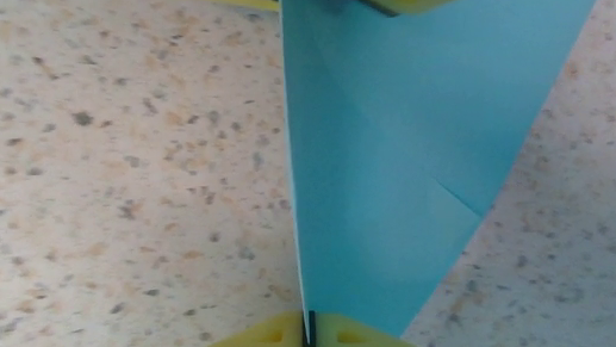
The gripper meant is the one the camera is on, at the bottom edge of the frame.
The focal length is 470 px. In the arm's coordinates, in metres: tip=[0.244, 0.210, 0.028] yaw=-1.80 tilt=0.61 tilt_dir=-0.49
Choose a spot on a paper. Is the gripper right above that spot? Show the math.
Paper: at (422, 125)
Where the gripper would land: (296, 319)
Offset right in the image ≈ 0.033 m
Offset up in the image ≈ 0.048 m
Image right, in the arm's axes = (cos(yaw), sin(yaw)) = (cos(-1.80), sin(-1.80)) = (-0.227, -0.974)
Image up, in the arm's axes = (-sin(yaw), cos(yaw)) = (0.974, -0.227)
Move = offset right × image right + offset up × image up = 0.033 × (-0.227, -0.974) + 0.048 × (0.974, -0.227) = (0.039, -0.043) m
New position = tip + move = (0.244, 0.210) + (0.039, -0.043) = (0.283, 0.167) m
Distance to move = √(0.039² + (-0.043)²) = 0.058 m
Lined up (within 0.02 m)? 0.058 ≥ 0.02, so no
